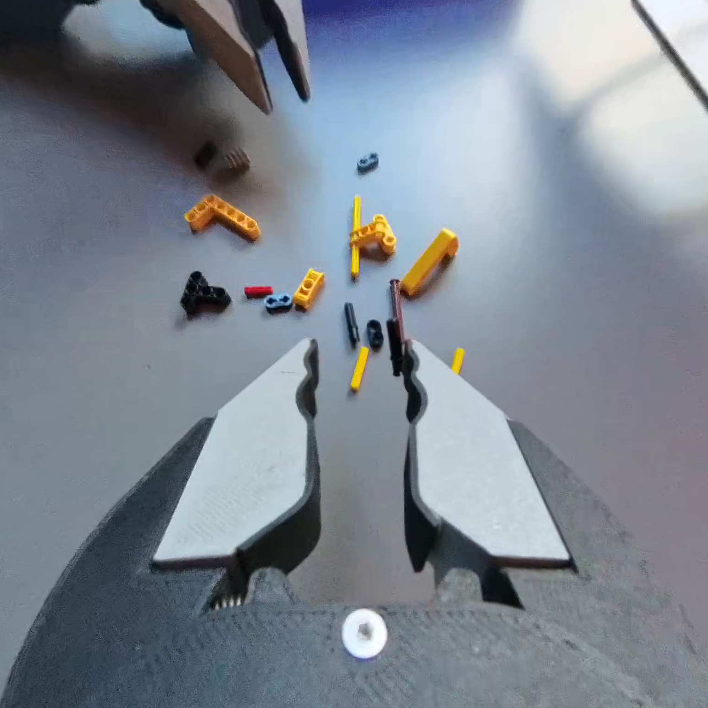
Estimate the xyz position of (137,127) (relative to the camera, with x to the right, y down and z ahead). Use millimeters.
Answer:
(-146, -151, 266)

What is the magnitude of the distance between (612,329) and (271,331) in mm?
187

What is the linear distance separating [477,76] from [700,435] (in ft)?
0.914

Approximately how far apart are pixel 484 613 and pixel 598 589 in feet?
0.070

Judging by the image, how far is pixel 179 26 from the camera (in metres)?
0.282

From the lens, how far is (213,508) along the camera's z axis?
7.0 cm

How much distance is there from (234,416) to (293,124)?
24.4cm

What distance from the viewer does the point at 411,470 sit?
0.078 m

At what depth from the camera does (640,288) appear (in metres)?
0.213

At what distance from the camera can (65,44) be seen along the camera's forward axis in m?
0.300

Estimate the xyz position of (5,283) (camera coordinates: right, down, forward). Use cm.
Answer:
(-19.6, -3.8, 21.6)

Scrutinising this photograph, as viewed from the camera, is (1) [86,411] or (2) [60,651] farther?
(1) [86,411]

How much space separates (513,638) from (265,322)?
0.599ft

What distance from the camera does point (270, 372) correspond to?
0.369 ft

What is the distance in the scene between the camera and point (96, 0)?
0.287 m

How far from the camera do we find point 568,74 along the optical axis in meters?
0.286

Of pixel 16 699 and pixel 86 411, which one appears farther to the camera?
pixel 86 411

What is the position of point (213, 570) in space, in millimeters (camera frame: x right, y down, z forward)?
(-23, 36, 60)

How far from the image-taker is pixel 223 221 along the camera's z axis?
0.234 m

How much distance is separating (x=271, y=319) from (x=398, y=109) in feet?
0.600
